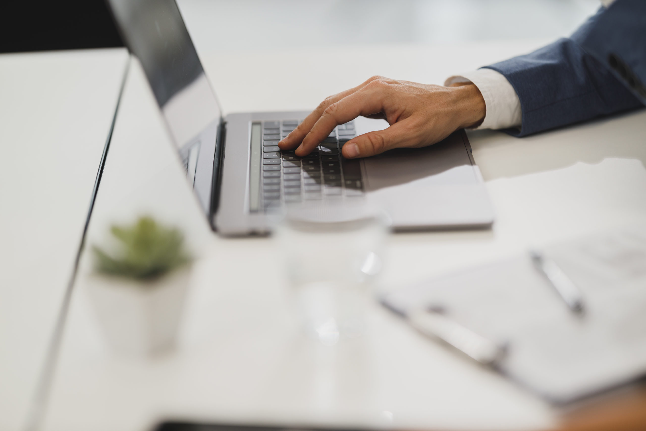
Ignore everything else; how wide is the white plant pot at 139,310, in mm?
~63 millimeters
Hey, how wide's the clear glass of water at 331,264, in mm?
~68 millimeters
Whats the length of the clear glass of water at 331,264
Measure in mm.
~99 millimeters
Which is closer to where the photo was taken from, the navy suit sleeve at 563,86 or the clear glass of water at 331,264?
the clear glass of water
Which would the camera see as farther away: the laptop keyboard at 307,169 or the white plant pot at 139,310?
the laptop keyboard
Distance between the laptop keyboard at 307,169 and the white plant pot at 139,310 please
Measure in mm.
~230 millimeters
